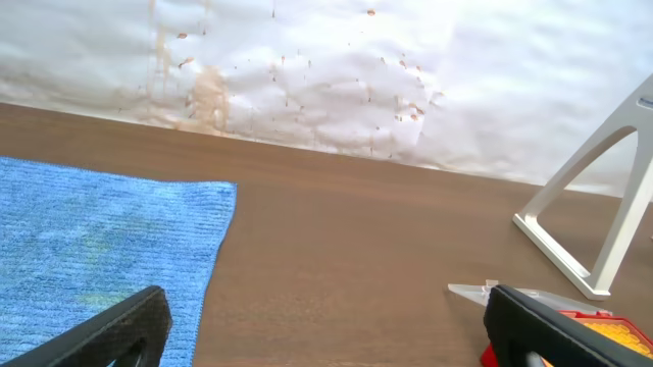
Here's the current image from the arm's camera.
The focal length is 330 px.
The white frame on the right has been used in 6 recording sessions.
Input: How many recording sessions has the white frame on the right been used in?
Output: 6 recording sessions
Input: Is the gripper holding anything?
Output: No, its two black fingers are apart with nothing held between them.
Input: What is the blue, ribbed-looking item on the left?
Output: It is a blue cloth or towel.
Input: the spot at (93, 256) less than 20 inches from the end effector fingertips
Answer yes or no.
Output: Yes
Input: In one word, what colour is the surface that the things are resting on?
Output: Brown
